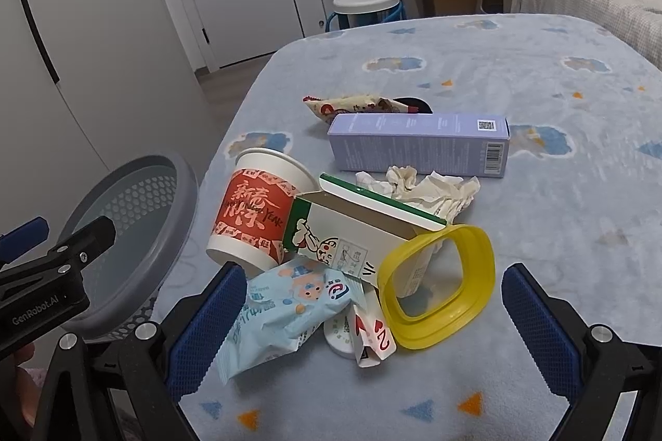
Which way across the photo must the long lilac box near (465, 145) be dragged so that it reaches the round grey plastic wastebasket? Answer right or left.
=> Left.
Is the long lilac box near (465, 145) less than 1 in in width?
=> Nope.
If the long lilac box near (465, 145) were pushed to the round grey plastic wastebasket, would it move closer to the viewer or farther from the viewer?
=> Farther.
